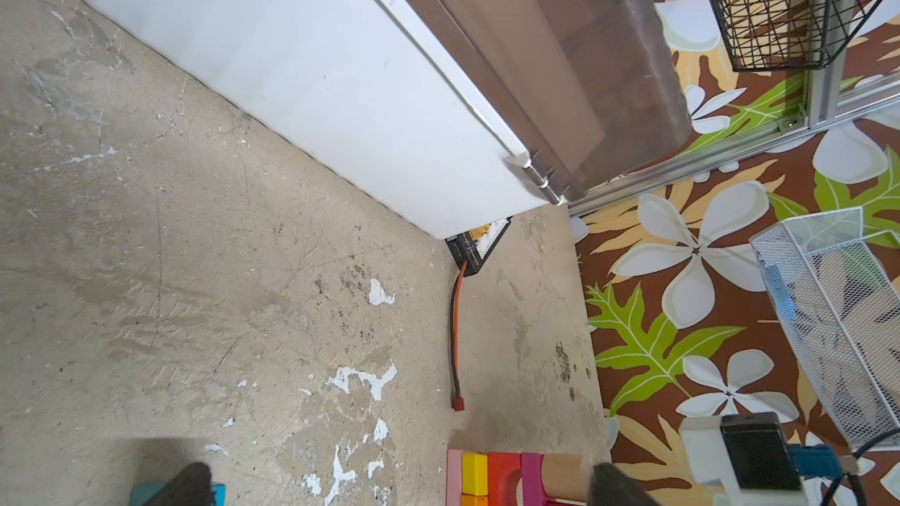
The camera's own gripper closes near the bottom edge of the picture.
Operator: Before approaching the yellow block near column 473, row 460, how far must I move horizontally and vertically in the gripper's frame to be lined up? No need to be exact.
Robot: You'd move 6 cm right and 18 cm down.
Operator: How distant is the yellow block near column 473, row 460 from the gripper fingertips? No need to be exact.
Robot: It measures 25 cm.
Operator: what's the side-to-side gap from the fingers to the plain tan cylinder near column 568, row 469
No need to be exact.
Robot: My estimate is 13 cm right.
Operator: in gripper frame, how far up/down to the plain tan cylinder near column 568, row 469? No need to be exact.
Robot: Move the gripper 16 cm down.
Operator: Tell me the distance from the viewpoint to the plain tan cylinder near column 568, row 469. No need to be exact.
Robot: 28 cm or so.
